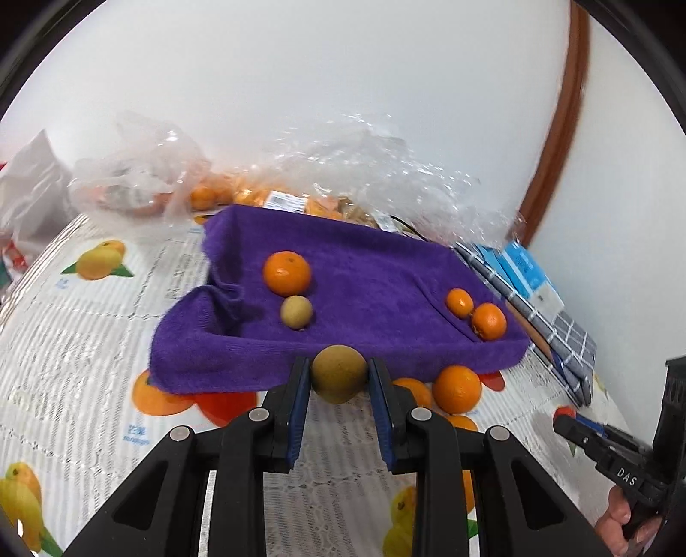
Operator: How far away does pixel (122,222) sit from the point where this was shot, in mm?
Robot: 234 millimetres.
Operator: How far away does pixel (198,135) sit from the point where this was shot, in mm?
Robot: 338 millimetres.
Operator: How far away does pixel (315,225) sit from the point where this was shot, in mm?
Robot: 315 millimetres.
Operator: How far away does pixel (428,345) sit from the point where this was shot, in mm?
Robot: 184 millimetres.
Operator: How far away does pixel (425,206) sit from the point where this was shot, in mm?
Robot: 479 millimetres.
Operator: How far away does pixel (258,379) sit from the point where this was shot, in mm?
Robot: 149 millimetres.
